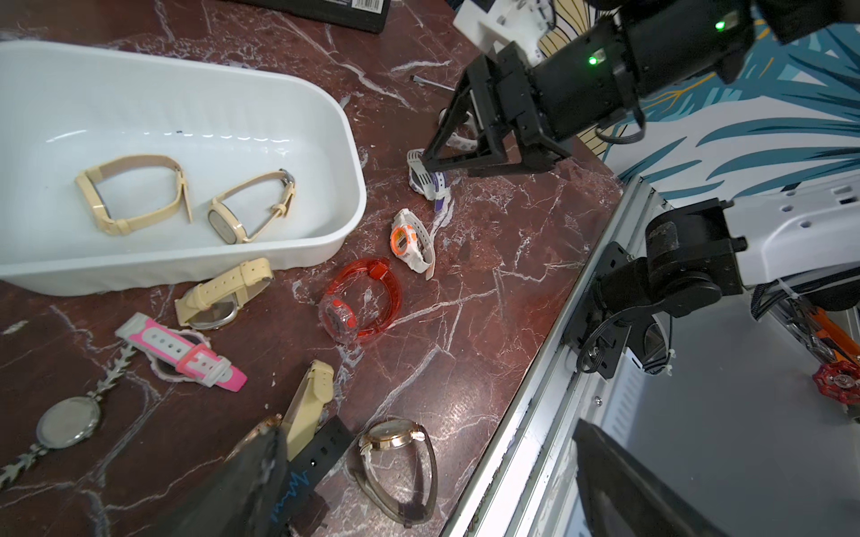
Query: Would a sideways shift to the camera's right take the gripper toward or away from the beige watch @ (112, 168)?
[1] toward
[2] away from
Result: [2] away from
Query: With pixel x growing to the right, is the pink watch @ (148, 336)'s x-coordinate larger or smaller than the gripper's in the camera image?
[1] smaller
[2] larger
Result: [1] smaller
Query: If arms enter from the left and right edges of the photo and the nearer arm always does the grasp, should the right arm take the pink watch @ (148, 336)?
[1] yes
[2] no
Result: [2] no
Query: If this photo were cropped to just its left half, would most of the beige watch @ (112, 168) survive the crop?
[1] no
[2] yes
Result: [2] yes
